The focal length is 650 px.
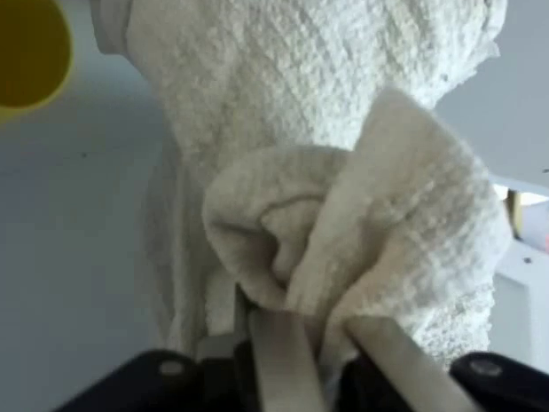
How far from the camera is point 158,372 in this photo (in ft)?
0.37

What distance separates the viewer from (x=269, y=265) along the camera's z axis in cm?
14.6

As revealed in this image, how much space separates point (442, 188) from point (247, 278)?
0.04 metres

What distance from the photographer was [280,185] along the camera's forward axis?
0.14m

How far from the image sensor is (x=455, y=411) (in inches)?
4.12

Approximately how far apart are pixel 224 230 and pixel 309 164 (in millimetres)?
23

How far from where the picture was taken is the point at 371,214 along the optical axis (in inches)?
5.06

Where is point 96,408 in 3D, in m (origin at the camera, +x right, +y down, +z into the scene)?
(-0.028, 0.033, 0.100)

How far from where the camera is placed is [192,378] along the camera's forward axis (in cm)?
11.4

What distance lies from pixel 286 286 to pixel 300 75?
5.5 centimetres

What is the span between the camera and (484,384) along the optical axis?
0.12 m

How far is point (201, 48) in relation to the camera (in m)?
0.17

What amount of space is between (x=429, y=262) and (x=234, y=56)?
0.07 metres

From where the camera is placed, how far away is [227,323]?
0.15 metres

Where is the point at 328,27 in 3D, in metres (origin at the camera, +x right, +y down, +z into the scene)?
(0.013, -0.045, 0.170)

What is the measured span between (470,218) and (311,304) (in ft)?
0.11

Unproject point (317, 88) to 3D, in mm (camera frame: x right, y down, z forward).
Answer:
(10, -29, 167)
